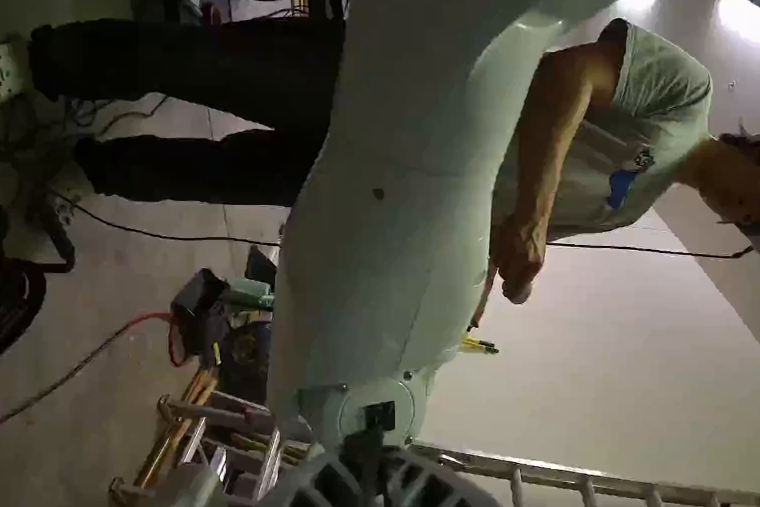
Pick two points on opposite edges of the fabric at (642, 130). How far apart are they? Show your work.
Real span ≈ 43.0 cm
Endpoints: (596, 232), (680, 49)
Span in the image = √((680 − 596)² + (232 − 49)²) = 201 px
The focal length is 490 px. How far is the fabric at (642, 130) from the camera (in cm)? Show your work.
Distance = focal length × real span / span in the image = 490 × 43.0 / 201 = 104.8 cm
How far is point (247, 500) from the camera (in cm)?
145.7
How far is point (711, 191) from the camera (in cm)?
102.0
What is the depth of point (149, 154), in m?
1.128
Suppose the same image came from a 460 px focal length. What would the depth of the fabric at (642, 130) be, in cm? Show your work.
Distance = focal length × real span / span in the image = 460 × 43.0 / 201 = 98.4 cm
